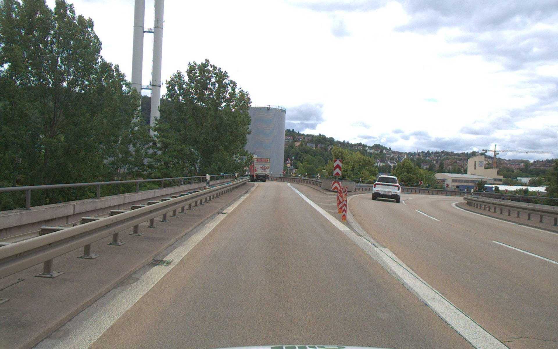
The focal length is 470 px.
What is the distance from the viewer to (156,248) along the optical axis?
28.7 feet

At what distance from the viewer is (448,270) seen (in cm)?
777

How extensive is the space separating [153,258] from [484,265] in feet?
19.1

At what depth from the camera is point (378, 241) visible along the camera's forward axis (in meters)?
10.6

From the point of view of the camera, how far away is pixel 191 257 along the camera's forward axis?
827 cm

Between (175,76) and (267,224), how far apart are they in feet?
112

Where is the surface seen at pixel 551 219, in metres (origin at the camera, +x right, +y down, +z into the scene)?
(12.40, 2.09, 21.70)

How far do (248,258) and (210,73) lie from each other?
41.7 meters

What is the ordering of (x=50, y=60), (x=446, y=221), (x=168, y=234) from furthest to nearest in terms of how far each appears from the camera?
(x=50, y=60), (x=446, y=221), (x=168, y=234)

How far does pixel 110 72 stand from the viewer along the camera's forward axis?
43.5 metres

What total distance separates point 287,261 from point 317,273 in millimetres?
985

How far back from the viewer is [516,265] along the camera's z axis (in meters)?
8.64

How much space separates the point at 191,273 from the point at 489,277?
4618 millimetres

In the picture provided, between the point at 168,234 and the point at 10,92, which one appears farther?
the point at 10,92

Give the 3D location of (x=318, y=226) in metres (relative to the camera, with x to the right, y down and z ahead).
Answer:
(0.99, 1.49, 13.29)

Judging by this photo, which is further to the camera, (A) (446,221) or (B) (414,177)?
(B) (414,177)

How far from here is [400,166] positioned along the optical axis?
73.1 meters

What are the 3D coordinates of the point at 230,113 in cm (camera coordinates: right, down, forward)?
(-510, -532, 4531)

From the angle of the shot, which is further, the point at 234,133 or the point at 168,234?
the point at 234,133

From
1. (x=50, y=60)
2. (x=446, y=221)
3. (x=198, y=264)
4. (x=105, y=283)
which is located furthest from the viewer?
(x=50, y=60)

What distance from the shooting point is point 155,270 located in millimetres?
7123

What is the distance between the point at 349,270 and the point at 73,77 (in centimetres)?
4671

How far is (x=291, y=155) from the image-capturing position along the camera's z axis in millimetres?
74051
